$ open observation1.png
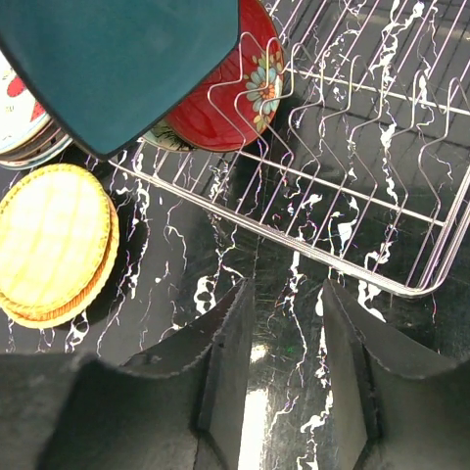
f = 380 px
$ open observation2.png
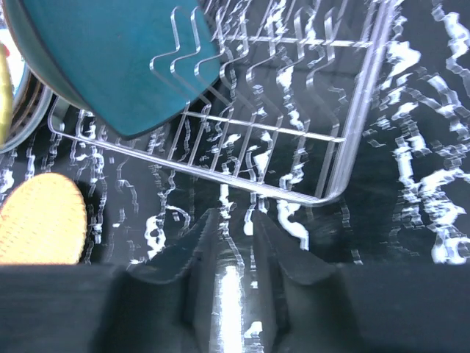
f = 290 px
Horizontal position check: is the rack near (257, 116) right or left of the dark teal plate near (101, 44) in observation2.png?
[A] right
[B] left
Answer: A
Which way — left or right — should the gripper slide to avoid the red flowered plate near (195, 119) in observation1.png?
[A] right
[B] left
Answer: A
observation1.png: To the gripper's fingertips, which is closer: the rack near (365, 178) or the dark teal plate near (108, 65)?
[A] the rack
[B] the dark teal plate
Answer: B
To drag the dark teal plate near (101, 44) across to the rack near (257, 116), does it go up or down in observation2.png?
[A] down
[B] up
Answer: A
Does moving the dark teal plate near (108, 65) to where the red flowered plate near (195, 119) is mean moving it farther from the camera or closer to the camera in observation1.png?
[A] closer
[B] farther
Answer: B
